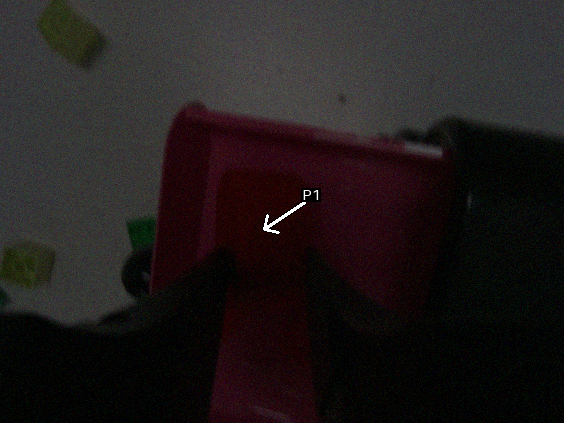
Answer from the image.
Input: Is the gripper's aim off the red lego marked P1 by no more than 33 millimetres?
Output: yep
